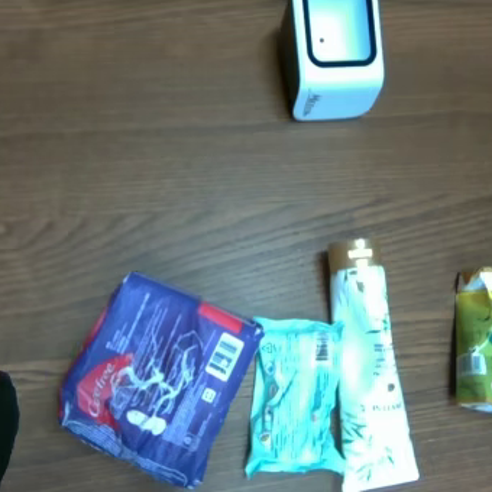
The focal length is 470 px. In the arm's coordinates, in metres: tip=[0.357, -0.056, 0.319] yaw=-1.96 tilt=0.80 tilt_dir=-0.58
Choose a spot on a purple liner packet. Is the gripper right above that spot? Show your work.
Purple liner packet: at (155, 376)
Going straight down, the gripper lands at: (183, 394)
Gap right in the image: about -0.021 m
Gap up in the image: about 0.012 m
Image right, in the arm's axes = (cos(yaw), sin(yaw)) = (cos(-1.96), sin(-1.96)) = (-0.379, -0.925)
Image up, in the arm's axes = (-sin(yaw), cos(yaw)) = (0.925, -0.379)
Move = gap right * image right + gap up * image up = -0.021 * (-0.379, -0.925) + 0.012 * (0.925, -0.379) = (0.019, 0.015) m
Goal = tip + move = (0.357, -0.056) + (0.019, 0.015) = (0.376, -0.041) m
Distance to move = sqrt(0.019^2 + 0.015^2) = 0.024 m
Lined up (within 0.02 m)? 0.024 >= 0.02, so no
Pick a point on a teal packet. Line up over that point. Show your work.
Teal packet: at (293, 447)
Going straight down, the gripper lands at: (183, 394)
Gap right in the image: about 0.091 m
Gap up in the image: about -0.040 m
Image right, in the arm's axes = (cos(yaw), sin(yaw)) = (cos(-1.96), sin(-1.96)) = (-0.379, -0.925)
Image up, in the arm's axes = (-sin(yaw), cos(yaw)) = (0.925, -0.379)
Move = gap right * image right + gap up * image up = 0.091 * (-0.379, -0.925) + (-0.040) * (0.925, -0.379) = (-0.071, -0.069) m
Goal = tip + move = (0.357, -0.056) + (-0.071, -0.069) = (0.286, -0.125) m
Distance to move = sqrt((-0.071)^2 + (-0.069)^2) = 0.099 m
Lined up before the move (within 0.02 m)? 0.099 >= 0.02, so no
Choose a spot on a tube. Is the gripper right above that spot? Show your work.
Tube: at (374, 414)
Going straight down, the gripper lands at: (183, 394)
Gap right in the image: about 0.159 m
Gap up in the image: about -0.015 m
Image right, in the arm's axes = (cos(yaw), sin(yaw)) = (cos(-1.96), sin(-1.96)) = (-0.379, -0.925)
Image up, in the arm's axes = (-sin(yaw), cos(yaw)) = (0.925, -0.379)
Move = gap right * image right + gap up * image up = 0.159 * (-0.379, -0.925) + (-0.015) * (0.925, -0.379) = (-0.074, -0.141) m
Goal = tip + move = (0.357, -0.056) + (-0.074, -0.141) = (0.283, -0.197) m
Distance to move = sqrt((-0.074)^2 + (-0.141)^2) = 0.159 m
Lined up (within 0.02 m)? 0.159 >= 0.02, so no
